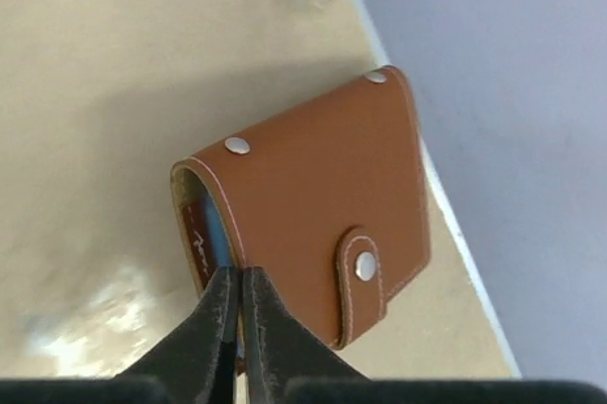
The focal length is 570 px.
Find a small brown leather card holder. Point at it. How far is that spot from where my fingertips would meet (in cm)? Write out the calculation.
Where the fingertips would meet: pixel (240, 278), depth ~ 15.0 cm
Small brown leather card holder: pixel (298, 196), depth ~ 16.8 cm
Forward = object depth - fingertip depth = 16.8 - 15.0 = 1.8 cm
Right of the fingertips ~ 1.7 cm
Down from the fingertips ~ -2.2 cm
Total distance = sqrt(forward**2 + right**2 + down**2) = sqrt(1.8**2 + 1.7**2 + (-2.2)**2) = 3.3 cm
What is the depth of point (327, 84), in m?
0.212
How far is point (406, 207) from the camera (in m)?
0.196
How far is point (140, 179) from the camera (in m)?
0.184
